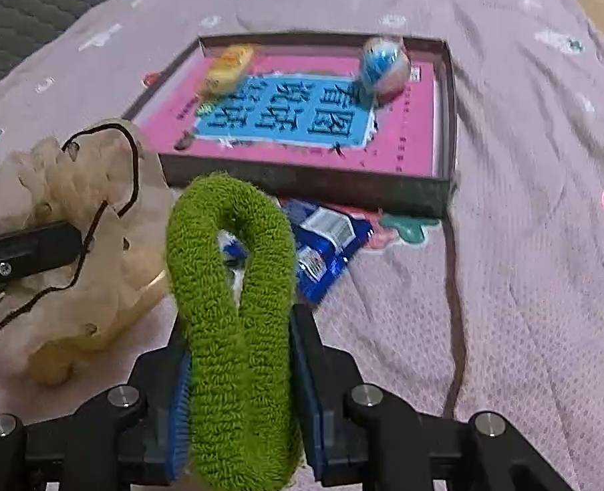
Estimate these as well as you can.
How far into the scene is the blue wrapper seen at [317, 251], counting from the camera? Answer "missing" if you can't see it. 23.8 centimetres.
